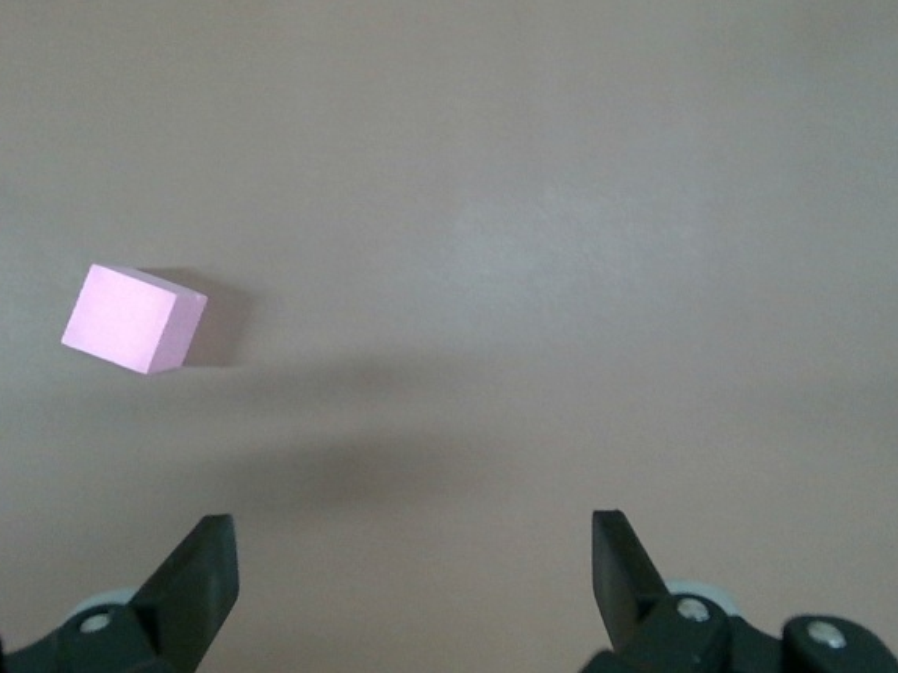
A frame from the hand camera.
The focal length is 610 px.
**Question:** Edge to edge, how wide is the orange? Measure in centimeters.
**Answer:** There isn't an orange in this view.

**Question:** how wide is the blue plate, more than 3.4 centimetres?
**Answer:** This photo doesn't show any blue plate.

**Question:** Find a pink cube. Give the pixel, then the depth in centimeters.
**Answer:** <133, 320>, 41.2 centimetres

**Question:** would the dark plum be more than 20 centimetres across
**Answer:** I don't see any dark plum in this image.

